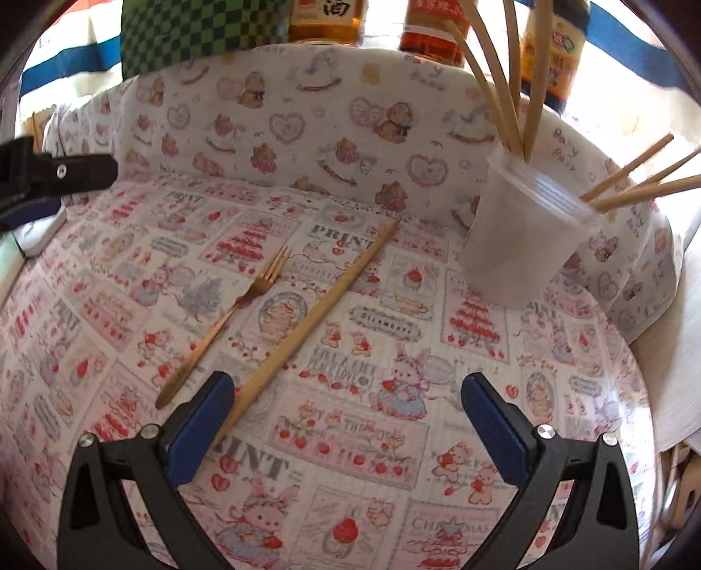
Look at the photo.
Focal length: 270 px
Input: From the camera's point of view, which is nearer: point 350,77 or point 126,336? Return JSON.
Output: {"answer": "point 126,336"}
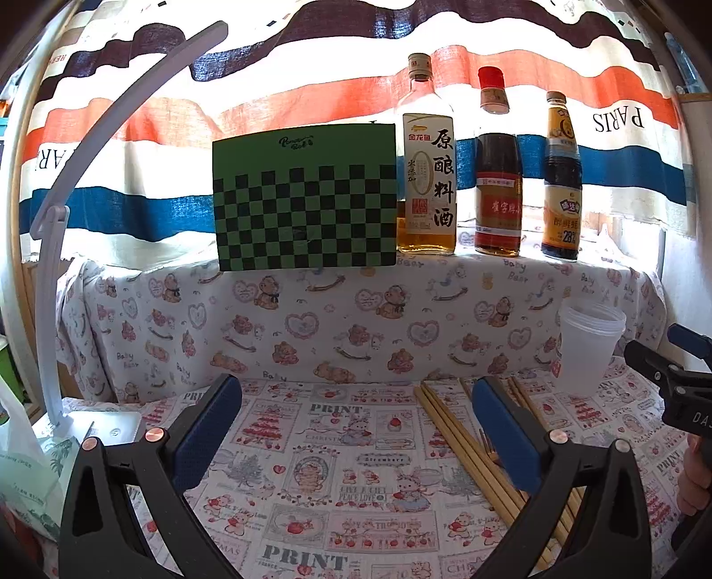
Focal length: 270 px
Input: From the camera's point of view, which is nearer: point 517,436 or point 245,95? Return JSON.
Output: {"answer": "point 517,436"}
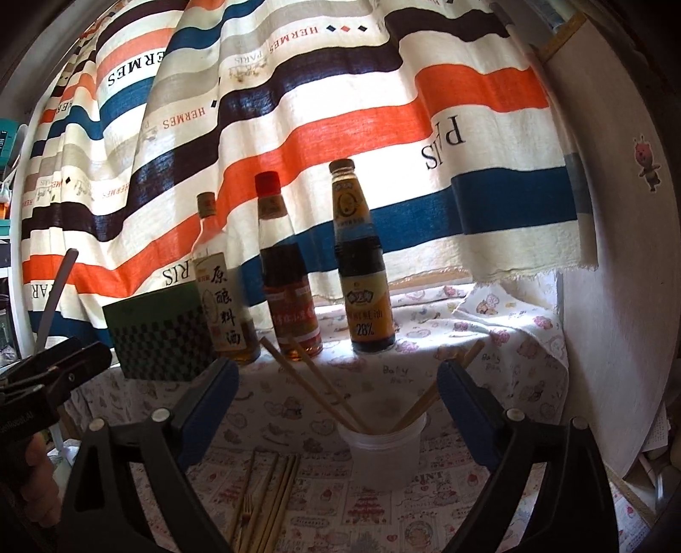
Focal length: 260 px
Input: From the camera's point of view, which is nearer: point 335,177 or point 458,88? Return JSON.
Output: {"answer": "point 458,88"}
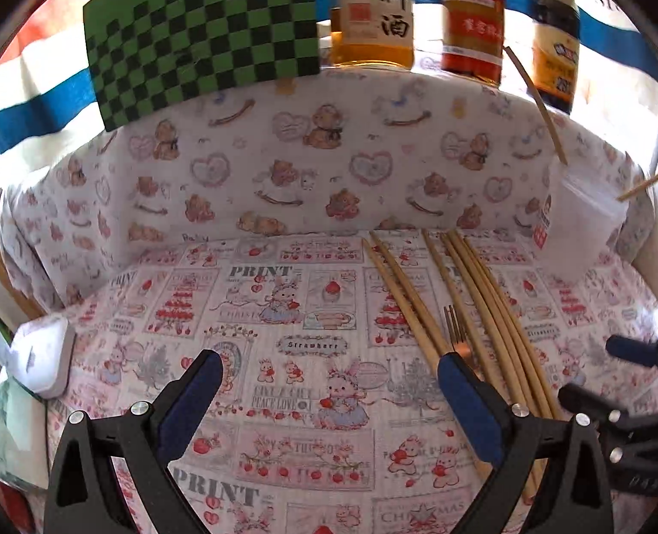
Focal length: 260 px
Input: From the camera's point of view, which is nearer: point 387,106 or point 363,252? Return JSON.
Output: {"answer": "point 387,106"}
